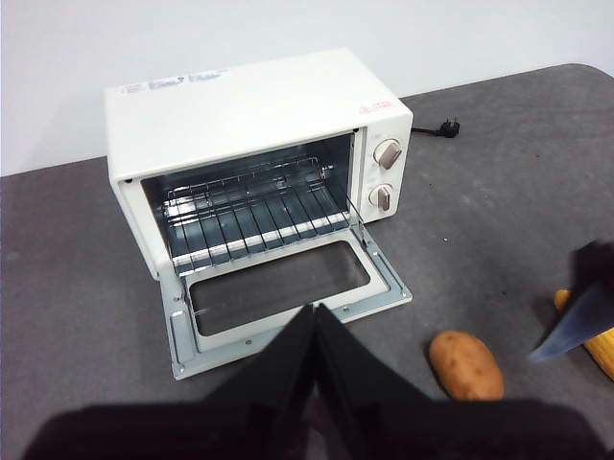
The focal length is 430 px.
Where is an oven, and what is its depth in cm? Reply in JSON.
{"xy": [252, 172], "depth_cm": 70.7}
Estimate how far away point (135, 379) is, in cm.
51.8
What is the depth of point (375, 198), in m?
0.618
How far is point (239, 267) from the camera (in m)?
0.588
